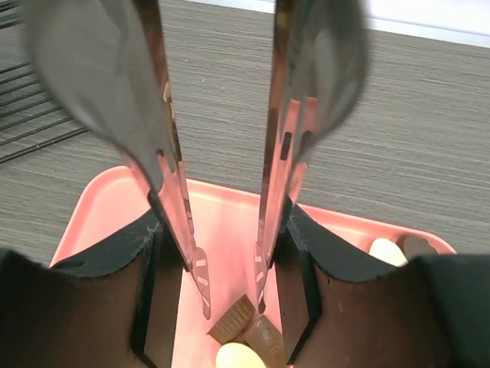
To be level with the pink tray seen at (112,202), the gripper must still advance 9 centimeters.
To bring the tool in line with the pink tray, nudge it left.
